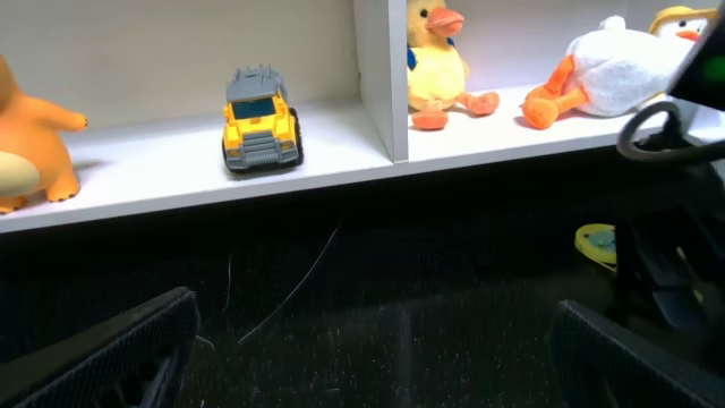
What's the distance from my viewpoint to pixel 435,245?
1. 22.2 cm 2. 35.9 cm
2
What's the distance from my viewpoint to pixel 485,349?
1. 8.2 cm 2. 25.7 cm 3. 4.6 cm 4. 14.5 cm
2
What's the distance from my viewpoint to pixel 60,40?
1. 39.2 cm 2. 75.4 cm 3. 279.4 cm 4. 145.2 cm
1
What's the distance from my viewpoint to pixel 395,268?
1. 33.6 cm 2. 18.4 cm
1
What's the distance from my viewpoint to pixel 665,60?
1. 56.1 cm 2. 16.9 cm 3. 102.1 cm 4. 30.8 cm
4
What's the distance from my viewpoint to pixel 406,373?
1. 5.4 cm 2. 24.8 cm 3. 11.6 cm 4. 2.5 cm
2
